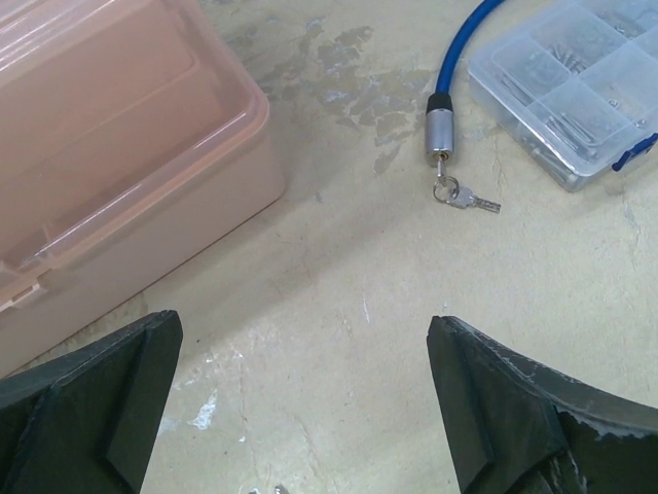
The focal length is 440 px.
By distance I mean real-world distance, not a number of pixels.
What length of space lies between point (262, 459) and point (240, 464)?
0.055 ft

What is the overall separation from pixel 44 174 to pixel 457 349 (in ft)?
0.743

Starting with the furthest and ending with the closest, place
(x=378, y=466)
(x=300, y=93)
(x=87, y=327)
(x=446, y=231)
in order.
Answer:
(x=300, y=93) → (x=87, y=327) → (x=446, y=231) → (x=378, y=466)

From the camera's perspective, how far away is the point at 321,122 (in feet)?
1.332

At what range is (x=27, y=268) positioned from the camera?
0.848 feet

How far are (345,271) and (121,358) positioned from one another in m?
0.251

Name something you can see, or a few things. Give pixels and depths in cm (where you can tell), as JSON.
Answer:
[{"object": "clear parts box", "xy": [604, 83]}, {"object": "pink toolbox", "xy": [39, 154], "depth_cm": 22.3}]

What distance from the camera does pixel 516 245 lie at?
32.9cm

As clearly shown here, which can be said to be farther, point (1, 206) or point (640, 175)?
point (640, 175)

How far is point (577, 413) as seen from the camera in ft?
0.231

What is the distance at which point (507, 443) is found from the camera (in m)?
0.087

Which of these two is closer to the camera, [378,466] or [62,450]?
[62,450]

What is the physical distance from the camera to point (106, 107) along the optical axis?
22.9 centimetres

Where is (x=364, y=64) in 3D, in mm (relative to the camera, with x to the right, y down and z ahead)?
(34, -175, 424)

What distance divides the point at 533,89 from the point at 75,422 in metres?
0.354

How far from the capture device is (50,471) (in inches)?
3.05

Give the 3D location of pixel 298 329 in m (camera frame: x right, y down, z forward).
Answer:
(-0.023, 0.063, 0.335)

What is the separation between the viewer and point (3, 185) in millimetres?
223
